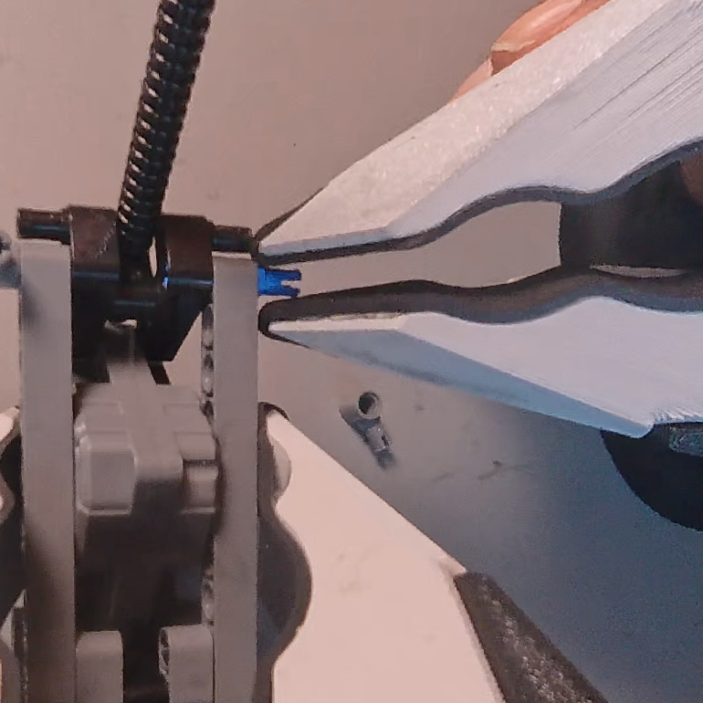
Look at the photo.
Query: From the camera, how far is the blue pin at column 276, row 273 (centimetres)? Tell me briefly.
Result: Looks like 13.6 cm.
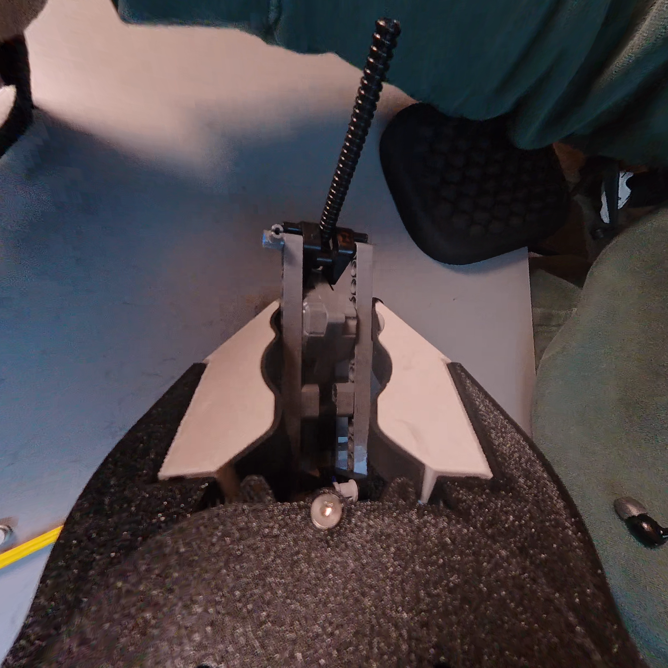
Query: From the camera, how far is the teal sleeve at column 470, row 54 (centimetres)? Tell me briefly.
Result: Looks like 15.0 cm.
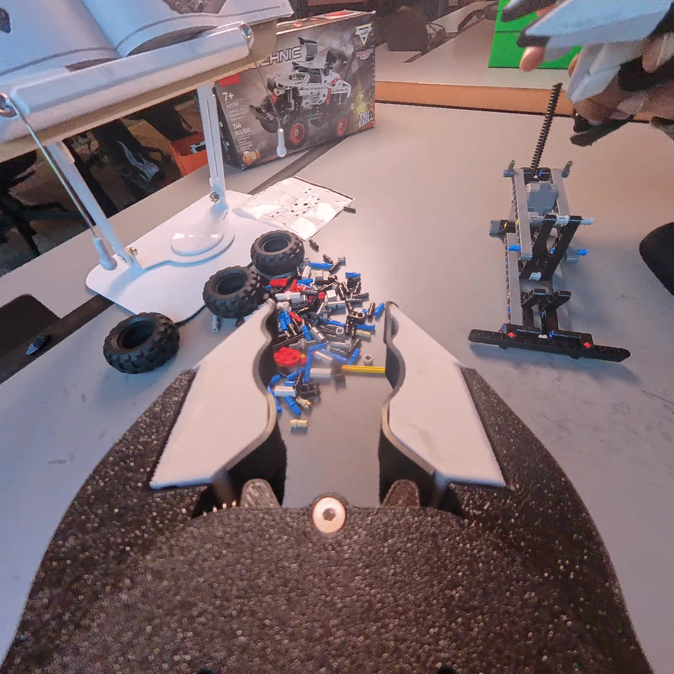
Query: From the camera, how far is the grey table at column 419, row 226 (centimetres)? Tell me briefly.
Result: Looks like 33.1 cm.
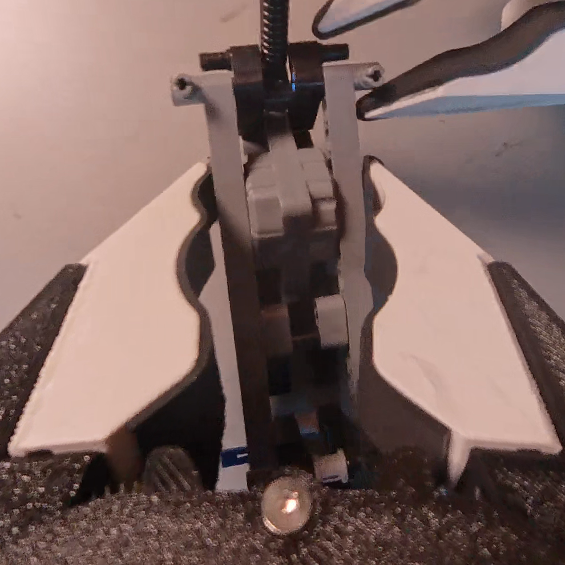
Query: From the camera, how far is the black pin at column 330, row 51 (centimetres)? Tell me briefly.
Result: Looks like 11.5 cm.
